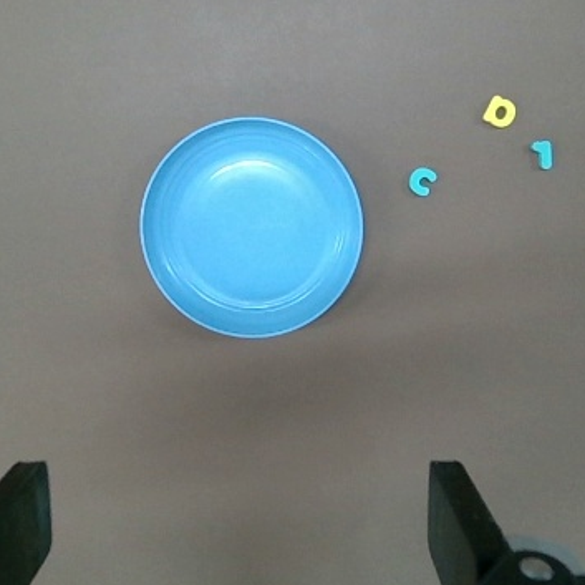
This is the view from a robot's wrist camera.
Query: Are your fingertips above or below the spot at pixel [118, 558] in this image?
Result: Above.
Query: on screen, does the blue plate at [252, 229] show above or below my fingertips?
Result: Above.
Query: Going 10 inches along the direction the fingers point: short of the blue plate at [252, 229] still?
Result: Yes.
